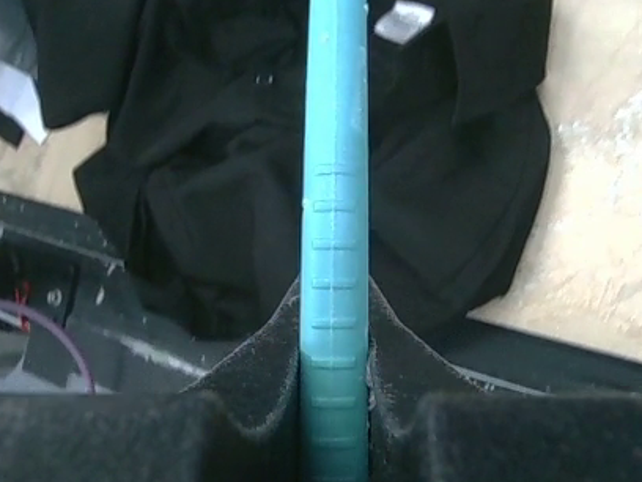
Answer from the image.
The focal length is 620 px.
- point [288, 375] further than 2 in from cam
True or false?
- true
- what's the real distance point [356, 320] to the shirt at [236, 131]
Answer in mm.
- Just about 371 mm.
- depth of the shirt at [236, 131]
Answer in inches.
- Its depth is about 18 in.
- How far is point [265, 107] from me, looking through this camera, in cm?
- It's about 44 cm away.
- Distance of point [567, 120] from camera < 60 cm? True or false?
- true
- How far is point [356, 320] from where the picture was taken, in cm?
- I'd say 9 cm.
